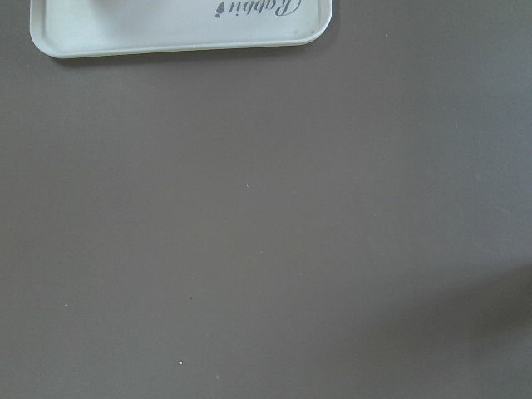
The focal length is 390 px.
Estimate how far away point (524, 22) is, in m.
0.377
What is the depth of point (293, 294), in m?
0.368
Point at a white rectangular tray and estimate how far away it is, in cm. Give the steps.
Position in the image: (184, 37)
Edge pixels: (30, 29), (325, 29)
Size in pixels = 325 - 30 = 295 px
Real size ~ 30.4 cm
Distance = focal length * real size / size in pixels = 390 * 30.4 / 295 = 40.2 cm
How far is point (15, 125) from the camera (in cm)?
39.8
